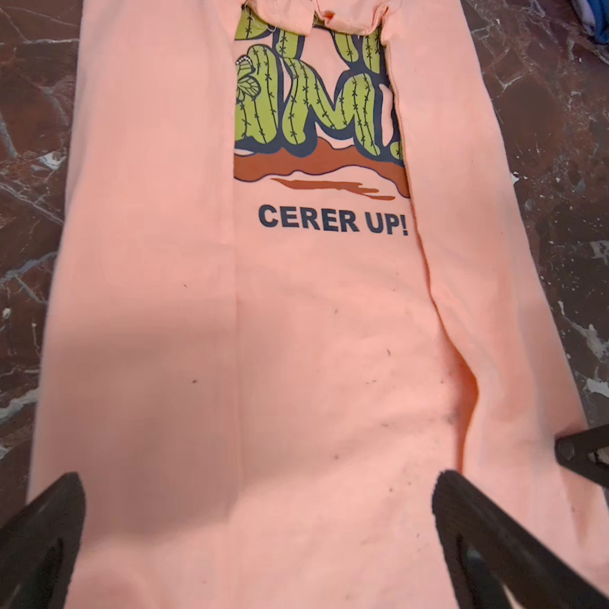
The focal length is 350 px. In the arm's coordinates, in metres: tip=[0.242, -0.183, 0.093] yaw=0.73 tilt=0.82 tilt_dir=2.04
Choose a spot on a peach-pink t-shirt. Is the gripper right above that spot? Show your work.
Peach-pink t-shirt: at (301, 340)
Going straight down, the gripper lands at: (209, 461)
Offset right in the image ~ 0.049 m
Offset up in the image ~ 0.057 m
Image right, in the arm's axes = (cos(yaw), sin(yaw)) = (cos(0.73), sin(0.73)) = (0.745, 0.667)
Image up, in the arm's axes = (-sin(yaw), cos(yaw)) = (-0.667, 0.745)
Move = offset right * image right + offset up * image up = 0.049 * (0.745, 0.667) + 0.057 * (-0.667, 0.745) = (-0.002, 0.075) m
Goal = tip + move = (0.242, -0.183) + (-0.002, 0.075) = (0.240, -0.108) m
Length of the move = sqrt((-0.002)**2 + 0.075**2) = 0.075 m
Lined up (within 0.02 m)? 0.075 >= 0.02, so no
